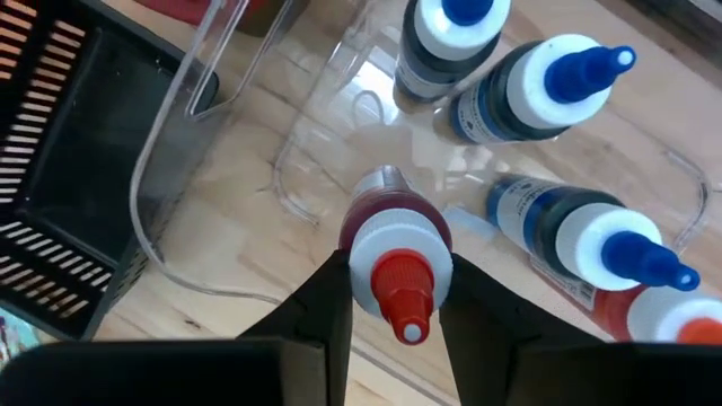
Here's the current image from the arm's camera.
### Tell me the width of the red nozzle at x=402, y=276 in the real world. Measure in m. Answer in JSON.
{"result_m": 0.013}

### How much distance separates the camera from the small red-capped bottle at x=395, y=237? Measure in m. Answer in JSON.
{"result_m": 0.091}

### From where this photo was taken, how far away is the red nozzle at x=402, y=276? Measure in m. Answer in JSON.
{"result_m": 0.083}

